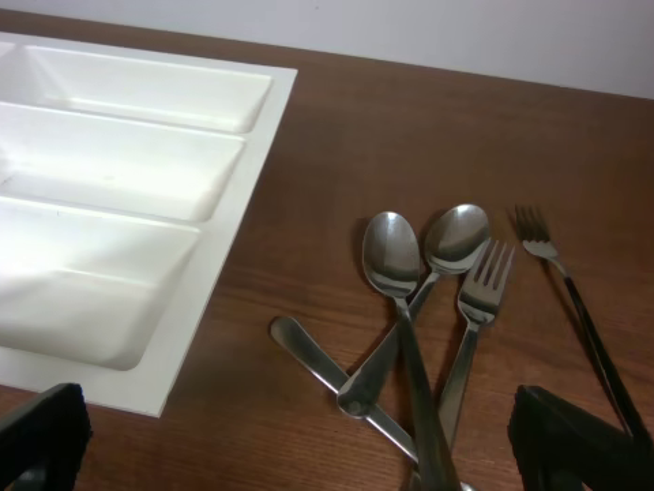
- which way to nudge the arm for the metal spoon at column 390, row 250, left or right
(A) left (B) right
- (B) right
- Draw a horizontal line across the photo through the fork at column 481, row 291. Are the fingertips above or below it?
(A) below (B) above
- (A) below
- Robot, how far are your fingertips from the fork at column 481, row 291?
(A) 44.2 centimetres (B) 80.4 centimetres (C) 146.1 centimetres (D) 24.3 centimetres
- (D) 24.3 centimetres
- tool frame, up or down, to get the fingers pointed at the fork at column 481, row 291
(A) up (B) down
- (B) down
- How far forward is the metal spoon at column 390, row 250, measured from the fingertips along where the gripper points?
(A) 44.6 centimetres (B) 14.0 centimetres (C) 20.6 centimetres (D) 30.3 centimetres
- (C) 20.6 centimetres
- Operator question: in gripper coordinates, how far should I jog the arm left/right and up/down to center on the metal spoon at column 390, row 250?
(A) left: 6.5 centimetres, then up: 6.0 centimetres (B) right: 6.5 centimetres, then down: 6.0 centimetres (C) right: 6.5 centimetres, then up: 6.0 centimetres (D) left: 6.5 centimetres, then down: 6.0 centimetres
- (B) right: 6.5 centimetres, then down: 6.0 centimetres
